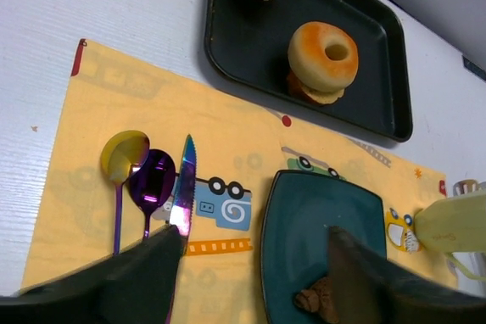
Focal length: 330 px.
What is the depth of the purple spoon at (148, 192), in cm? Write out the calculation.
Physical size ≈ 3.5 cm
Endpoints: (128, 181), (165, 201)
Size in pixels = sqrt((165 - 128)^2 + (201 - 181)^2) = 42 px
Distance = focal length * physical size / size in pixels = 330 * 3.5 / 42 = 27.5 cm
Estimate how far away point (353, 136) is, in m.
0.47
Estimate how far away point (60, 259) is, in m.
0.25
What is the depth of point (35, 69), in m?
0.27
